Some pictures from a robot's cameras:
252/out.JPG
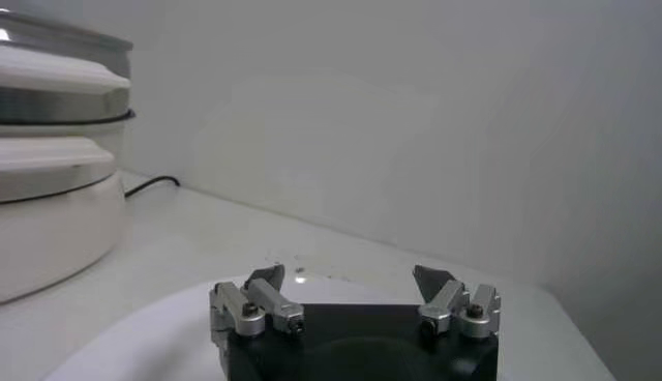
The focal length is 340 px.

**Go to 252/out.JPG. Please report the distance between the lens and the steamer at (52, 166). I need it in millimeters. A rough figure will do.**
I'd estimate 245 mm.

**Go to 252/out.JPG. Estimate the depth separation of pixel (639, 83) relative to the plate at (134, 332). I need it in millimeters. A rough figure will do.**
Pixel (639, 83) sits 163 mm further back.

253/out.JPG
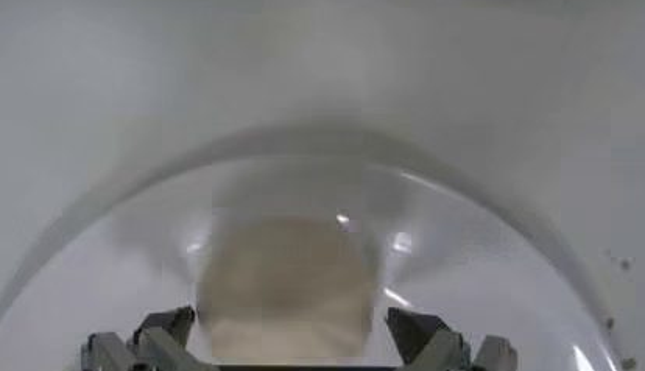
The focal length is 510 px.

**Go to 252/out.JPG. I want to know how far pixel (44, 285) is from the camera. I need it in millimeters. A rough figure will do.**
The depth is 293 mm.

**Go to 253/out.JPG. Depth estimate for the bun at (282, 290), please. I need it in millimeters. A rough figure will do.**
241 mm from the camera.

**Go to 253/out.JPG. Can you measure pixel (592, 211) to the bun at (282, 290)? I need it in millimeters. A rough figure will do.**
About 170 mm.

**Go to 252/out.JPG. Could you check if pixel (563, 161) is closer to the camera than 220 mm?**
No

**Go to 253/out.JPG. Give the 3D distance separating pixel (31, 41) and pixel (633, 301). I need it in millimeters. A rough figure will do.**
I get 343 mm.

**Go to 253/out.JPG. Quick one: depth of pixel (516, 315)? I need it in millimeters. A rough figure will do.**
258 mm, roughly.

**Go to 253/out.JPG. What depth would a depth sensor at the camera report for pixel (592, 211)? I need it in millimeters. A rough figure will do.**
Close to 284 mm.

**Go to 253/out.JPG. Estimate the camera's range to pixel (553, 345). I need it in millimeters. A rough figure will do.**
The depth is 259 mm.

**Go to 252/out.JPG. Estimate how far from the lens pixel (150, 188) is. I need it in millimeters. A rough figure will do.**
It's roughly 576 mm from the lens.

